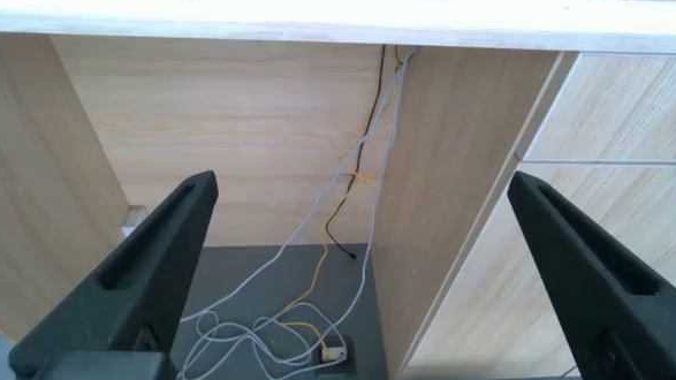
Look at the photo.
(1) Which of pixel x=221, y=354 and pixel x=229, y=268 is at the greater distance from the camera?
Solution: pixel x=229, y=268
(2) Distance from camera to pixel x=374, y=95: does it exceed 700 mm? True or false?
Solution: true
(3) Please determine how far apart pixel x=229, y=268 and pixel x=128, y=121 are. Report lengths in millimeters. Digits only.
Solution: 545
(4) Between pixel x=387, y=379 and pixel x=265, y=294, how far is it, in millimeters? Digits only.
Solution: 438
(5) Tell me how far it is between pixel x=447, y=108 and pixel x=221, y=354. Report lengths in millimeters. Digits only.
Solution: 903
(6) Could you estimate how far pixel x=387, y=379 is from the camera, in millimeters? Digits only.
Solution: 1073
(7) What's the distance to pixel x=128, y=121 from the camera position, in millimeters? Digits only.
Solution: 964
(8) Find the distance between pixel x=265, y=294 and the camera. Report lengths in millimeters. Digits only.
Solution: 1212
